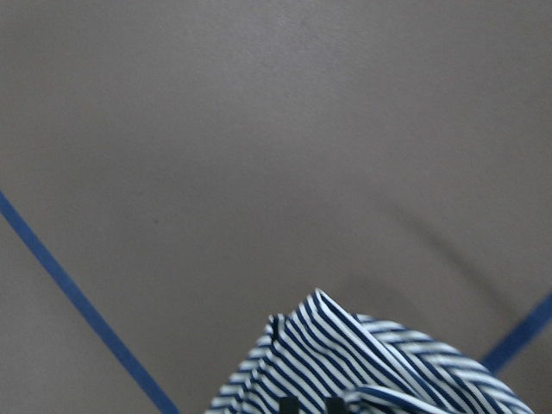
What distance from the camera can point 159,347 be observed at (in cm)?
24.7

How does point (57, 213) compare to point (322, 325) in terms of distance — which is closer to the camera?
point (322, 325)

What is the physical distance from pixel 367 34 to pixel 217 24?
0.095 m

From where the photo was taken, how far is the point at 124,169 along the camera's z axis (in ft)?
0.858

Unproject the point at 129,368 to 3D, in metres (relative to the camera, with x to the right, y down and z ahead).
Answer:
(-0.092, 0.102, 0.249)

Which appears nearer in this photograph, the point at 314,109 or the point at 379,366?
the point at 379,366

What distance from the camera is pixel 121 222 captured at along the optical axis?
0.259 m

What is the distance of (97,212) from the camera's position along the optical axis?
263 millimetres

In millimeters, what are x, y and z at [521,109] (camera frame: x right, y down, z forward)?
(132, -52, 214)

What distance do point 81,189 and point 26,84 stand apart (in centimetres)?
9.1

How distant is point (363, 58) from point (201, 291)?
17.0 cm

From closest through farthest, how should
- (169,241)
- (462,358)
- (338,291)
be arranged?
(462,358) < (338,291) < (169,241)

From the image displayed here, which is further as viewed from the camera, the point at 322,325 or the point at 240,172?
the point at 240,172

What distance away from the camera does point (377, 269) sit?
0.224 m

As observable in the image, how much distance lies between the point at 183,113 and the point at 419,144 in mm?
146

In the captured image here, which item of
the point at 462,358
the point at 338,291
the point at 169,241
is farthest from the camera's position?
the point at 169,241

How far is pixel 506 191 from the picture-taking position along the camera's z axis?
21.2 centimetres

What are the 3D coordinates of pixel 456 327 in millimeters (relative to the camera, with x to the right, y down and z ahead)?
(96, 65, 212)

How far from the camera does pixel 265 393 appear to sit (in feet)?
0.715

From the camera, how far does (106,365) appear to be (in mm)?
252

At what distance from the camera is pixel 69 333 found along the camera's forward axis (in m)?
0.259

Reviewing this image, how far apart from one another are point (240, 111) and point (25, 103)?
15.9 cm

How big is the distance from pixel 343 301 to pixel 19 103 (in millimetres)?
261
